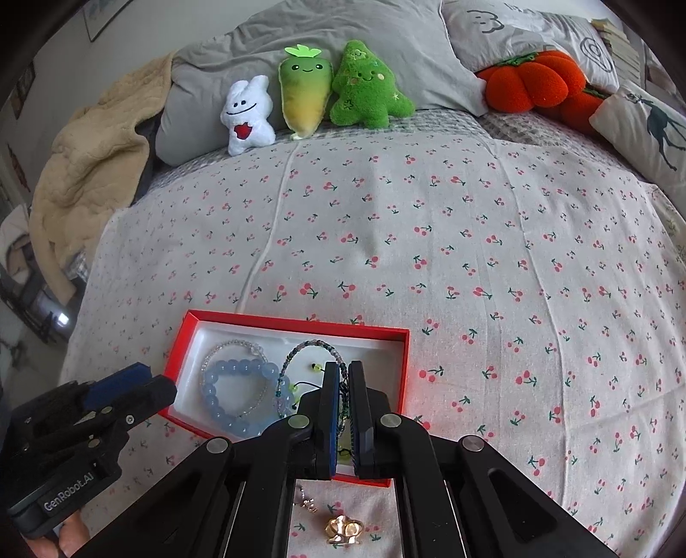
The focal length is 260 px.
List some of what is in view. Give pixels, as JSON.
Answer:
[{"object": "beige blanket", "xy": [89, 163]}, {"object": "dark beaded bracelet", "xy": [315, 345]}, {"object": "gold flower ring", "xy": [343, 529]}]

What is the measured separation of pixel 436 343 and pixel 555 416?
0.120 m

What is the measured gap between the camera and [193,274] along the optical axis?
297mm

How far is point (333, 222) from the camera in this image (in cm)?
28.9

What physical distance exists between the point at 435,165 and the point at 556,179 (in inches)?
7.26

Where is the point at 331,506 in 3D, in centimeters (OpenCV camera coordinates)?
(-0.9, 14.6, 14.7)

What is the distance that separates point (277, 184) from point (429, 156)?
20.9 centimetres

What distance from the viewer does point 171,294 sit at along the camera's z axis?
288 mm

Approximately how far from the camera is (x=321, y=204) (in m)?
0.304

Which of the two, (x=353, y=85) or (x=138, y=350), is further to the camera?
(x=353, y=85)

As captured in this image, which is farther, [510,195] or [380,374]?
[510,195]

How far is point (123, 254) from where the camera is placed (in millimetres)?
409

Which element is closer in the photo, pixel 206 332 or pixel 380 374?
pixel 380 374

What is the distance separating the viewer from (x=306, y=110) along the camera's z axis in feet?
1.365

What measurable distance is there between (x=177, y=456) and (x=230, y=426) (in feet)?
0.320

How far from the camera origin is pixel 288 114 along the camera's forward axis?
419 millimetres

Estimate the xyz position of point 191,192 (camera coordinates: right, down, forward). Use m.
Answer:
(-0.262, -0.187, 0.370)

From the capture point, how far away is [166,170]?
2.120ft
